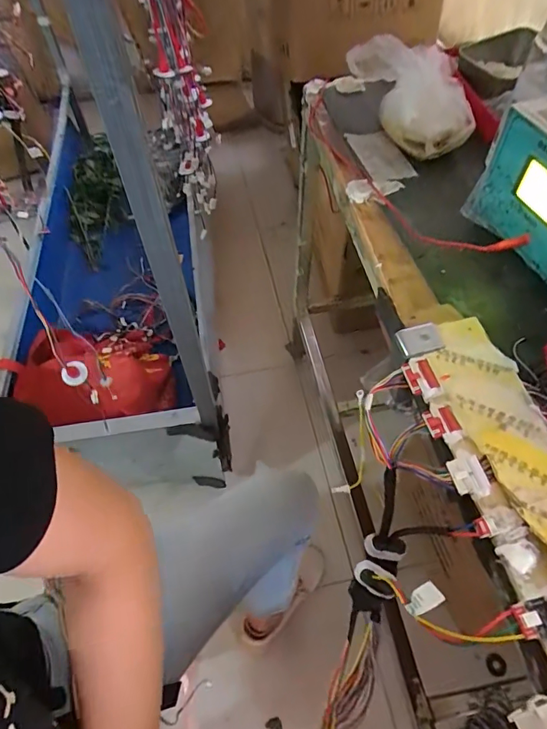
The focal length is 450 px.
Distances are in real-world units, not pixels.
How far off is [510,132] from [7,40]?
3.227ft

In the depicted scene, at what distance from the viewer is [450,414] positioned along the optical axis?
385 mm

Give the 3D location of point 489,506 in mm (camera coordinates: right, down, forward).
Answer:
(166, 110, 348)

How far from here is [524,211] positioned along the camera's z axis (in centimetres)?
47.7

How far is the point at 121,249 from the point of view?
1474mm

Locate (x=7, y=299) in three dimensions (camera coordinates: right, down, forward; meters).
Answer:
(-0.935, -0.229, 1.589)

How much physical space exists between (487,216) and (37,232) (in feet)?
3.589

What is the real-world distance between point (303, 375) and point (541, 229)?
95.9 cm

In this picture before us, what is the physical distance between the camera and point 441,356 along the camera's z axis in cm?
42.1

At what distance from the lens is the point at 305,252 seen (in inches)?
41.37

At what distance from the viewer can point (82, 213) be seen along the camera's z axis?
1453 millimetres

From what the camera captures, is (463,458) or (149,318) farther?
(149,318)

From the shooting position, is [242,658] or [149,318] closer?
[242,658]

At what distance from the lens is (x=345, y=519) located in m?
1.065

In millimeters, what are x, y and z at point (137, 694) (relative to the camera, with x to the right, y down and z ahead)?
(-98, 238, 325)

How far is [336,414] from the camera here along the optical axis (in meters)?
1.045

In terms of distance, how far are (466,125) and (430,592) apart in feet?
1.847

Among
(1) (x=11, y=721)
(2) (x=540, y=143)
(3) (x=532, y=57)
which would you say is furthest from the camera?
(3) (x=532, y=57)

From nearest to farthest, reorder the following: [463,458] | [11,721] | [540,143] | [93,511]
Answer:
[11,721], [93,511], [463,458], [540,143]

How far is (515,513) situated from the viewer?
337 millimetres

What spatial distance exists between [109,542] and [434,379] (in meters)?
0.297

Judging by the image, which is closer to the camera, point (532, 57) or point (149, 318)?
point (532, 57)

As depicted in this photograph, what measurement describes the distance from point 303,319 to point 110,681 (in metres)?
0.962
